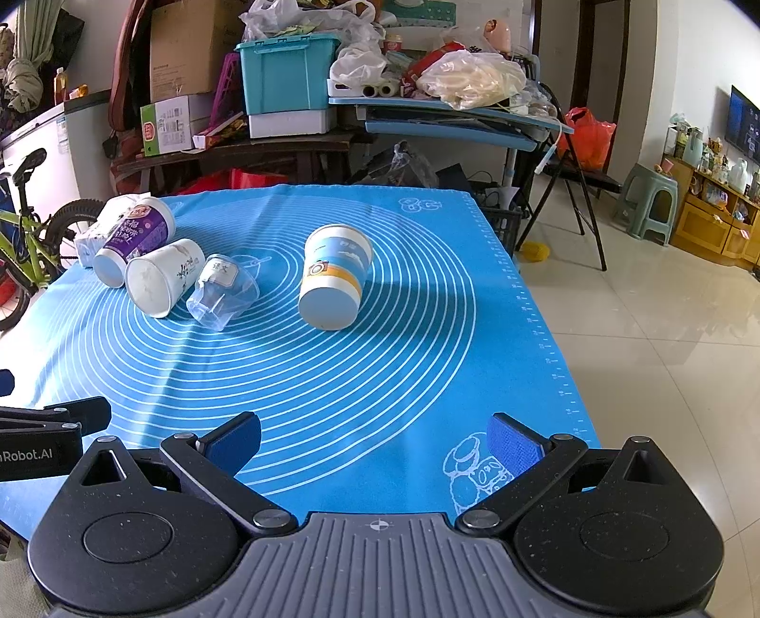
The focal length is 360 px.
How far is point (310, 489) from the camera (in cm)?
18.9
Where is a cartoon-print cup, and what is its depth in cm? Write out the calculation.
Pixel: (335, 275)
Edges: (302, 273), (365, 281)
Span in the image = √((365 - 302)² + (281 - 273)²) = 64 px
Physical span ≈ 5.2 cm
Distance = focal length · physical span / span in the image = 360 · 5.2 / 64 = 29.2 cm
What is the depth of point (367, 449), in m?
0.212
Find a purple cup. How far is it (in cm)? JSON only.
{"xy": [135, 240], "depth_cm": 34.2}
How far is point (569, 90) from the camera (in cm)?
242.4
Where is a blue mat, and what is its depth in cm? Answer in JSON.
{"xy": [404, 380], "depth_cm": 25.8}
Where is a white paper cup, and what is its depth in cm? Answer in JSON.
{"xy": [164, 275], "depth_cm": 27.9}
